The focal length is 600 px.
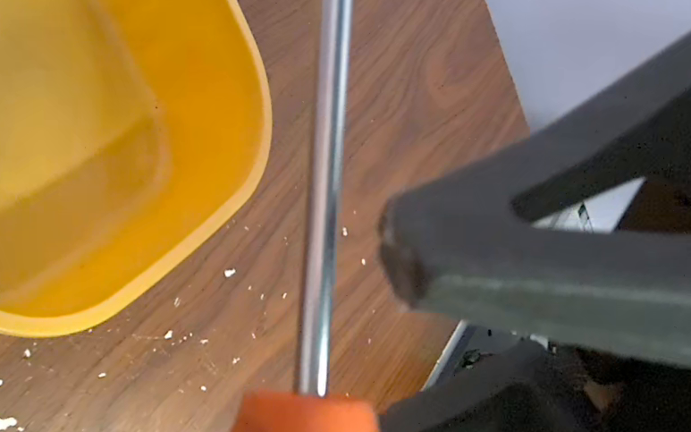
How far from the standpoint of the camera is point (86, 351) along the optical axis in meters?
0.247

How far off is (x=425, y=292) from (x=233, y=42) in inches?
8.25

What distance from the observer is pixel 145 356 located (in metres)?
0.269

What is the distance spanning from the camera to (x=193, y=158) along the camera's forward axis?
0.281 m

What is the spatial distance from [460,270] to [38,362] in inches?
8.54

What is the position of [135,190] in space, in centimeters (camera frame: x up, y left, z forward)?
(0.9, 9.9, 27.7)

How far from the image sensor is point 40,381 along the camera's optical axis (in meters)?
0.230

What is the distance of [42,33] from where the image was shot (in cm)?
26.1

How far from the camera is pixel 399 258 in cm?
7.8

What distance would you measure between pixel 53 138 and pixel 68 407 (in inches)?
4.26

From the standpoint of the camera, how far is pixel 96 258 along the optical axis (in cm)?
25.2

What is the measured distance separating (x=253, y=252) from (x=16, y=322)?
17.0cm

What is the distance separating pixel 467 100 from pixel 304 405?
502 mm

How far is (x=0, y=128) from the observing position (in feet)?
0.783

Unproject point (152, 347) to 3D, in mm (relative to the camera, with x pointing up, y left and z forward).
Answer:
(-60, 93, 273)

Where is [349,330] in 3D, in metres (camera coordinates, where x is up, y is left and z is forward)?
(-0.072, -0.001, 0.384)

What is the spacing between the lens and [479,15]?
58.9cm

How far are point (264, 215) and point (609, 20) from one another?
40.2cm
